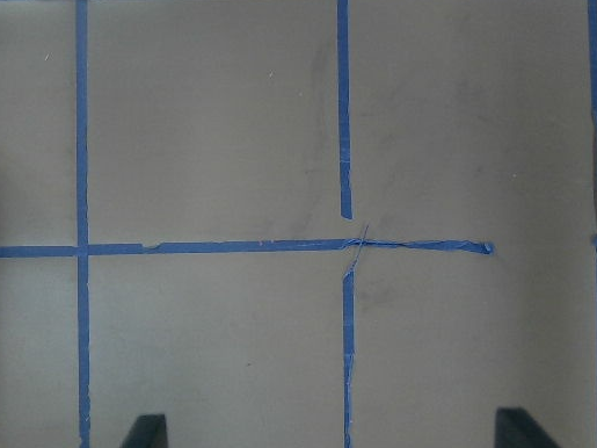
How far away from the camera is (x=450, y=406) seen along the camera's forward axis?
1.650 ft

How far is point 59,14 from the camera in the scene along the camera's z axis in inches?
19.48

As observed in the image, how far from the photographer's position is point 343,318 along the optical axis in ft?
1.644

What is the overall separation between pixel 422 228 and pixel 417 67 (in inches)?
5.88

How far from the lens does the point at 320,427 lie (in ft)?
1.636

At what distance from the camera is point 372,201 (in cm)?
50.3

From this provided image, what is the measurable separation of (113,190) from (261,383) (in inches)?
8.87

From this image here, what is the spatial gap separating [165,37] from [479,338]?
0.404 meters

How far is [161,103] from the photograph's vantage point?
497 mm

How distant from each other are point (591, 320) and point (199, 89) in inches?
16.73

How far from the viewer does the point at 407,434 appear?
1.645ft

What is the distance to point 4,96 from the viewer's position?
49.2cm

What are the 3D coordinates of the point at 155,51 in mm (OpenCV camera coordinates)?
(-132, -160, 498)

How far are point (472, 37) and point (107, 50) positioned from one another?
34.0 centimetres

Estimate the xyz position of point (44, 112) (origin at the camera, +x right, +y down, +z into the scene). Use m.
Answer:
(-0.235, -0.104, 0.493)

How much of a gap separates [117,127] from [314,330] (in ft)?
0.860

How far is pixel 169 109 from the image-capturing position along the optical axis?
49.8 cm

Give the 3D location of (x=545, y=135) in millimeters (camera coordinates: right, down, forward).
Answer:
(231, -83, 509)
